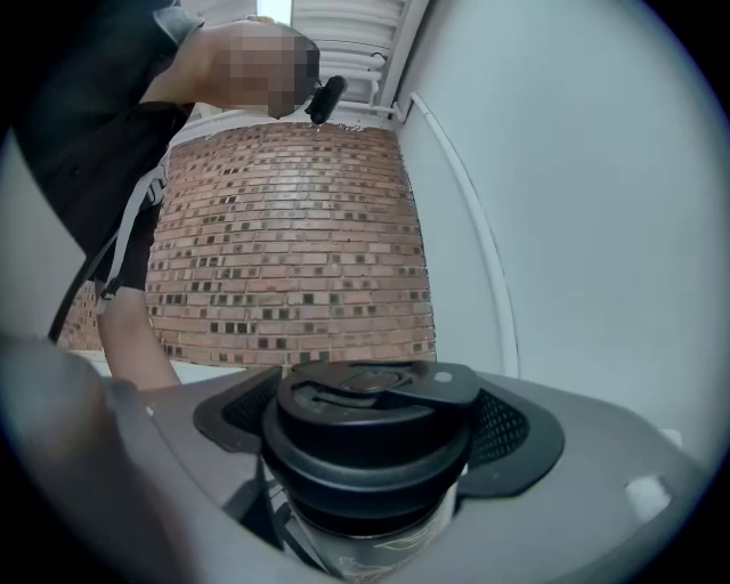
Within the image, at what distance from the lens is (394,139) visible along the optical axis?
1073 mm

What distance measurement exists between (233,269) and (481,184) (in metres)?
1.046

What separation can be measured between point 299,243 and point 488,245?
747 millimetres

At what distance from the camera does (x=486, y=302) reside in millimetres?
488

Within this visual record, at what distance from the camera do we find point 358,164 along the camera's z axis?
3.060ft

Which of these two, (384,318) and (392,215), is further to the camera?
(392,215)

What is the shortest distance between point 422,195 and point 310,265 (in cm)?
68.4

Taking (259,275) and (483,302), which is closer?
(483,302)

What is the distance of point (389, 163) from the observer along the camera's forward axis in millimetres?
985

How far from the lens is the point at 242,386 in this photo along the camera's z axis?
0.229 ft

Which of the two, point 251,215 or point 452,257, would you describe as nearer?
point 452,257

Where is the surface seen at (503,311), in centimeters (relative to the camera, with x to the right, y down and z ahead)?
(37.2, 6.6, 40.2)

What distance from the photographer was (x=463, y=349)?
1.918 ft

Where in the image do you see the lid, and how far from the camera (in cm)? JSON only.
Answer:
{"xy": [365, 394], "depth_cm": 7.7}

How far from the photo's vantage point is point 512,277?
15.52 inches

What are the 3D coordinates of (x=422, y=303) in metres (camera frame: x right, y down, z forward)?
(0.260, 0.076, 0.802)

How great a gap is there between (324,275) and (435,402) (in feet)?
2.356

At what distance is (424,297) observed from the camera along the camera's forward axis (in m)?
0.813
